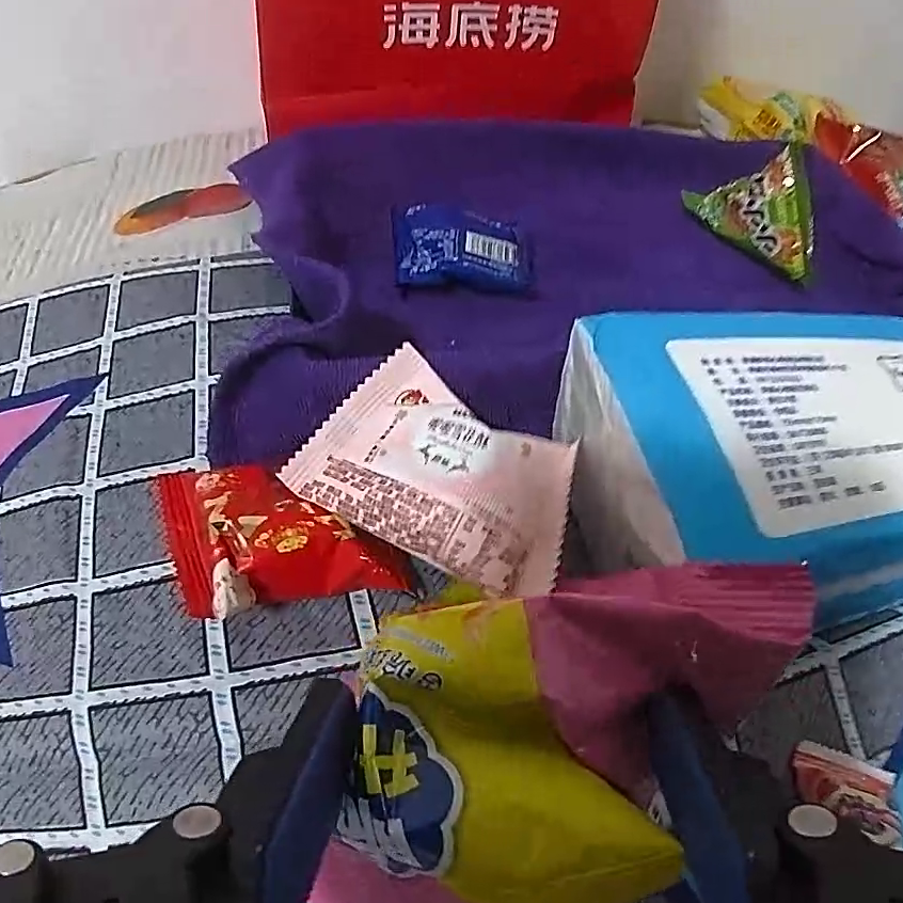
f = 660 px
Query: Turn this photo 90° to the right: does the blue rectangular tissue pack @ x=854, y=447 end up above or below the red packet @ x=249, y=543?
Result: Below.
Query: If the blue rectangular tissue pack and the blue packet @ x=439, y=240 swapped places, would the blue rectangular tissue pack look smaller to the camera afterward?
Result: Yes.
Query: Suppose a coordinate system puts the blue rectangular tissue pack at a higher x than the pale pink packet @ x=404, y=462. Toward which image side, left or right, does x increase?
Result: Right.
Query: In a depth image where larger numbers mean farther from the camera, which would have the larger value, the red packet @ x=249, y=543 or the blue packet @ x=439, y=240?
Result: The blue packet.
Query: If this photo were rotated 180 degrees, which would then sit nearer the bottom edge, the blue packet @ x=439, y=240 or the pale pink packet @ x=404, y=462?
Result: The blue packet.
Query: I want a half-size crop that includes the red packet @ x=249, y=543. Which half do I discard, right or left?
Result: Right.
